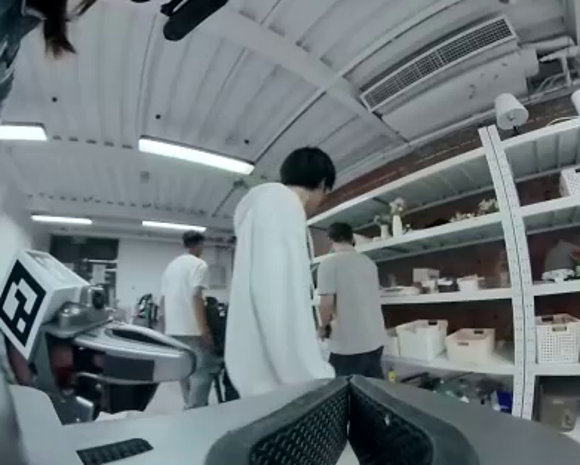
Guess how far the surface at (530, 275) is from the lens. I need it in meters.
About 0.700 meters.

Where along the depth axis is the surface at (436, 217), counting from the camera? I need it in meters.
It's 1.790 meters away.

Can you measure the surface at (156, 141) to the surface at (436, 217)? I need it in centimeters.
About 275.7 centimeters apart.

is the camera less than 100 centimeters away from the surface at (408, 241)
no

